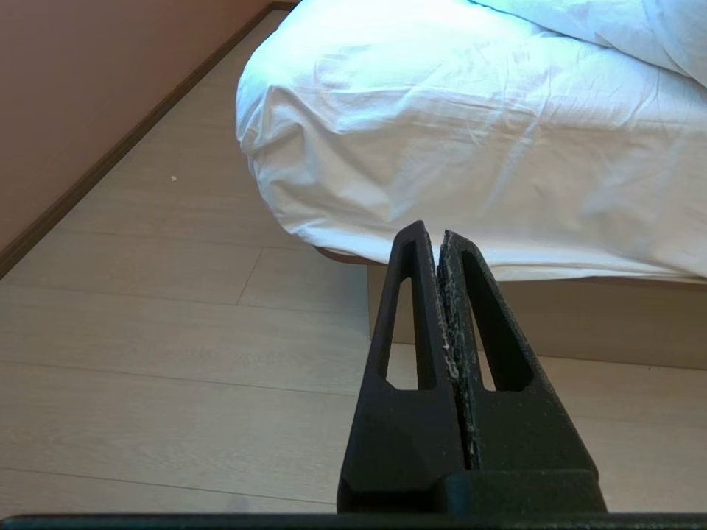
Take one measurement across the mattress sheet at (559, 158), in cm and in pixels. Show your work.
Physical span ≈ 31.7 cm
Edge pixels: (542, 278), (577, 40)
Span in the image = √((577 - 542)² + (278 - 40)²) = 241 px
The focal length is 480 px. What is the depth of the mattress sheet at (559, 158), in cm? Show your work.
Distance = focal length · physical span / span in the image = 480 · 31.7 / 241 = 63.1 cm
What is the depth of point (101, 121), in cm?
134.3
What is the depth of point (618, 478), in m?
0.779
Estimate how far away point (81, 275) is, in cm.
107.9
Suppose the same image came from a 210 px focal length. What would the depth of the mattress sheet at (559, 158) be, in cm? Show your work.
Distance = focal length · physical span / span in the image = 210 · 31.7 / 241 = 27.6 cm
